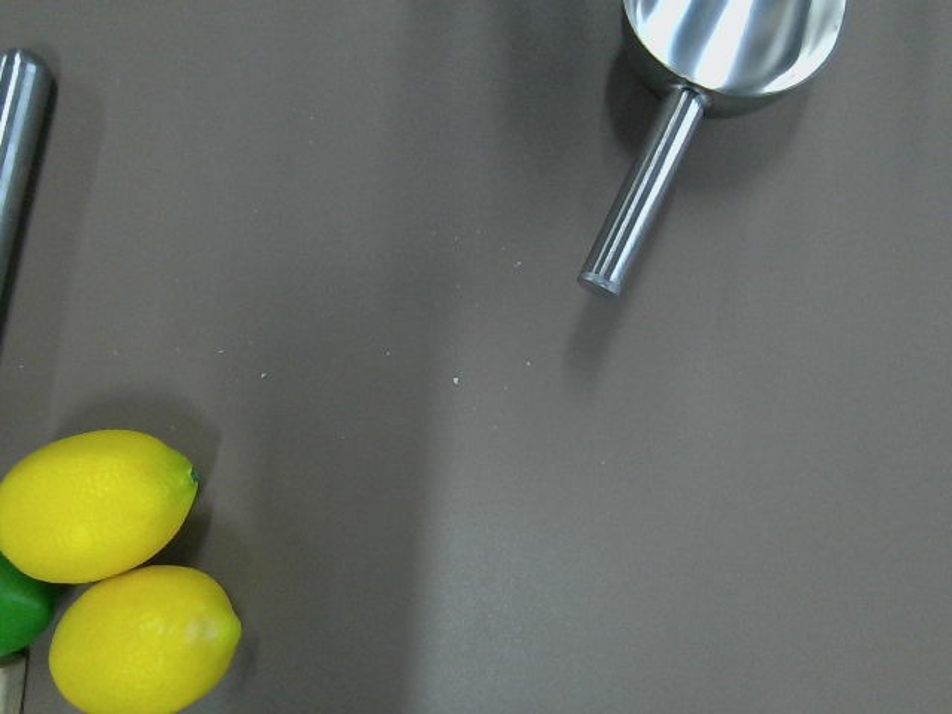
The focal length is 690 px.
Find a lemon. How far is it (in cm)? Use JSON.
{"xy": [94, 502], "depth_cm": 29.6}
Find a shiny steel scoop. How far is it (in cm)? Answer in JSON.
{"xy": [719, 58], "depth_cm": 31.1}
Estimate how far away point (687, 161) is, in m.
0.34
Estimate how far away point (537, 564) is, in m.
0.34
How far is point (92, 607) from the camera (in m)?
0.30
